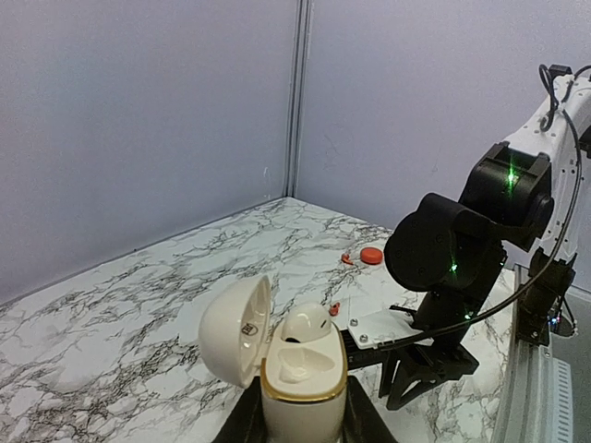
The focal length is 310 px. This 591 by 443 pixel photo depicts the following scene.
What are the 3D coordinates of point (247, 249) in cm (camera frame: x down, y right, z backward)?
(4.7, -11.3, -65.8)

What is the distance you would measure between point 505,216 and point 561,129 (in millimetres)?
125

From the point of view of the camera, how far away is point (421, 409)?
314mm

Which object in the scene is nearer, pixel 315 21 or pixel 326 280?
pixel 326 280

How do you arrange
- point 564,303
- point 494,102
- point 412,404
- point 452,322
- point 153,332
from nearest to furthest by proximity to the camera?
point 452,322
point 412,404
point 153,332
point 564,303
point 494,102

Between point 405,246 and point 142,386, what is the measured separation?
340mm

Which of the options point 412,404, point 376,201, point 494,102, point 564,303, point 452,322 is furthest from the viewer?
point 376,201

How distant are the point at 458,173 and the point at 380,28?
0.44 metres

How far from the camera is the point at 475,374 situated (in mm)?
359

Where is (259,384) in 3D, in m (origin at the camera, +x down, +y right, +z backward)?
(0.046, -0.012, -0.082)

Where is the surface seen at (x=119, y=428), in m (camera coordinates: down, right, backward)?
(0.222, -0.201, -0.254)

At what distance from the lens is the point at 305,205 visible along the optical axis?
0.93 meters

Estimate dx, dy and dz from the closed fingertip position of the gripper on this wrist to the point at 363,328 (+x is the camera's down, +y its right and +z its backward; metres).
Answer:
(0.037, 0.054, -0.172)

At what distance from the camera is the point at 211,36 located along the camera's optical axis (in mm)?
620

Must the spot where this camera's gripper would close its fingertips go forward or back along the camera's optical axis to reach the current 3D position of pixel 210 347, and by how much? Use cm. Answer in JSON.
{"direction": "back", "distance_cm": 2.4}

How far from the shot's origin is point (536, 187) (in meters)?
0.21

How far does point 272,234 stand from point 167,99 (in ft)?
1.29

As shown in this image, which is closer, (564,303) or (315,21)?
(564,303)

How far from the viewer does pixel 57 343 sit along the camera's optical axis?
13.40 inches

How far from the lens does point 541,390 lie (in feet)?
1.04

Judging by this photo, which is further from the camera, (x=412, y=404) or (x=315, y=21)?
(x=315, y=21)

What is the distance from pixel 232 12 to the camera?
634mm

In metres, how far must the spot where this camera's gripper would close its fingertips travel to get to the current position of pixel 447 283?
0.16

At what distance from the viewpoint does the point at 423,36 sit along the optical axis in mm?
643

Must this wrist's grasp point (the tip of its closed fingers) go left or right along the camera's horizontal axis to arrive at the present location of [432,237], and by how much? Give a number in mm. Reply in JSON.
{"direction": "right", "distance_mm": 94}

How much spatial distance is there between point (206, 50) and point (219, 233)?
1.434ft

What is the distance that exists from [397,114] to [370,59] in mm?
173
